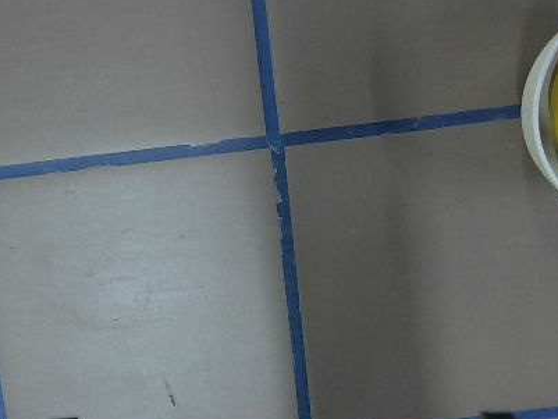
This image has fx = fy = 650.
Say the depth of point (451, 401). 52.2 cm from the camera.
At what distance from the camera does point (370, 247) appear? That's 49.7 cm.
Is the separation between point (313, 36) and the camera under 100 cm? Yes
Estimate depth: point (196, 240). Estimated at 48.7 cm.
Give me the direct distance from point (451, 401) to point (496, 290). ~9.5 cm
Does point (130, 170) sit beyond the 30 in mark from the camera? No
